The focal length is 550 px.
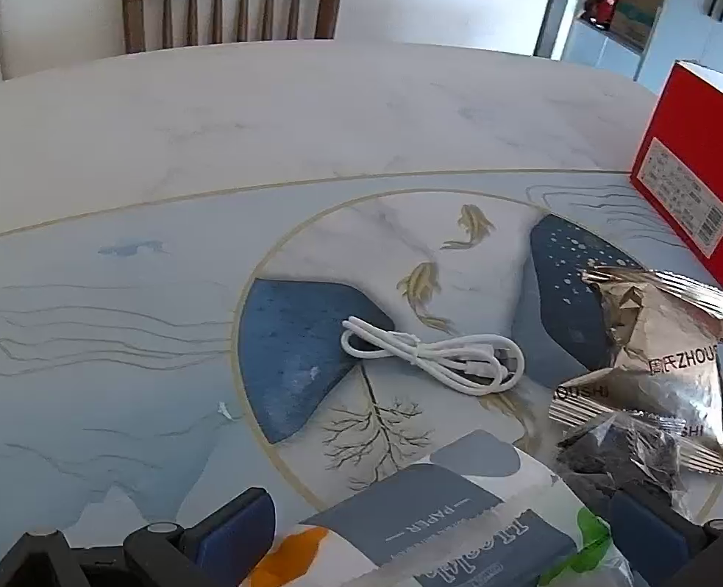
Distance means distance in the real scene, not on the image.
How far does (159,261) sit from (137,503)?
0.134m

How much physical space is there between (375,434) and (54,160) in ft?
1.017

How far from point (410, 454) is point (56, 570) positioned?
0.147 m

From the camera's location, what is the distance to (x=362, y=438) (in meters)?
0.205

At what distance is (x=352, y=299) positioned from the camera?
0.862 feet

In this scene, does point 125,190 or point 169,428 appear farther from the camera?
point 125,190

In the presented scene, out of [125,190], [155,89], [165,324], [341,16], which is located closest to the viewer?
[165,324]

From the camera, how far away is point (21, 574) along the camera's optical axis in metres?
0.072

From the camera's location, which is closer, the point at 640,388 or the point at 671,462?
the point at 671,462

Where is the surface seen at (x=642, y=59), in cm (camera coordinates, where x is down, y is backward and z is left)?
(-122.3, -231.6, -133.9)

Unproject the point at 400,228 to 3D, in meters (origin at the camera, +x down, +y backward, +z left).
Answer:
(-0.037, -0.310, -0.021)

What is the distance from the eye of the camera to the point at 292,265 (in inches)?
10.90

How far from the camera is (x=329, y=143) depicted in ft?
1.244

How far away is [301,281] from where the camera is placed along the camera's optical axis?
0.882 ft

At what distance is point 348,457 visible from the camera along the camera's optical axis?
19.9 centimetres

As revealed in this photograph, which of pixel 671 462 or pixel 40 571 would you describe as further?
pixel 671 462

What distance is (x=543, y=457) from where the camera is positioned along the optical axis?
8.00 inches

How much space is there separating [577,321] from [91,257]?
0.259 meters

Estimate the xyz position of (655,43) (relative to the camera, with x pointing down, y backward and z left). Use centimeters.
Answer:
(-127.6, -220.4, -136.0)

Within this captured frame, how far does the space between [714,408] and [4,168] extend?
465 mm

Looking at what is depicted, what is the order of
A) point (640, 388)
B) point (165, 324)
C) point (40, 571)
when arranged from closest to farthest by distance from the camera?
point (40, 571) → point (640, 388) → point (165, 324)

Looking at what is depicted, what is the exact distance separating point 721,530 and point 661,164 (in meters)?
0.352

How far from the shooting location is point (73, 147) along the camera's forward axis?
36.0 centimetres
